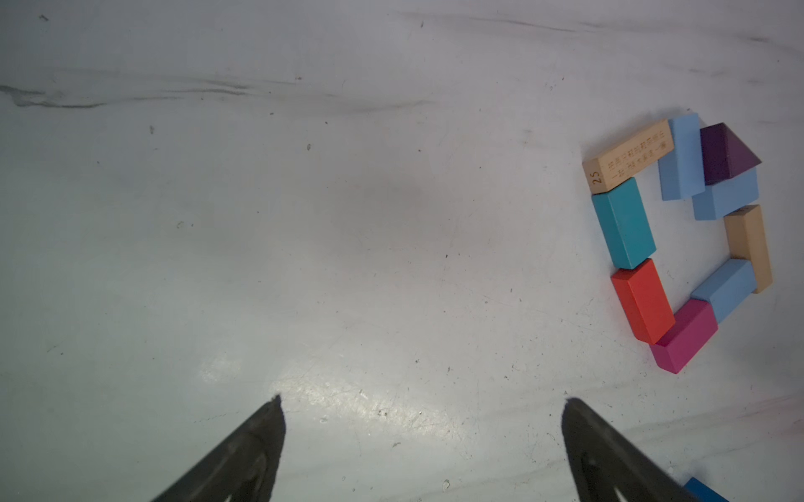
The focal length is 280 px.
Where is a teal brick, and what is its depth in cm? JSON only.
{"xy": [618, 204], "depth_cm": 20.7}
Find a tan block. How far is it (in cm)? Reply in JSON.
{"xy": [609, 170], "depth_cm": 20.3}
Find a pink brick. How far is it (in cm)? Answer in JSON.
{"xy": [676, 347], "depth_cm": 23.3}
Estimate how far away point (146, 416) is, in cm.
14.5
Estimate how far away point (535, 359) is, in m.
0.213
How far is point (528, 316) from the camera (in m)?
0.208
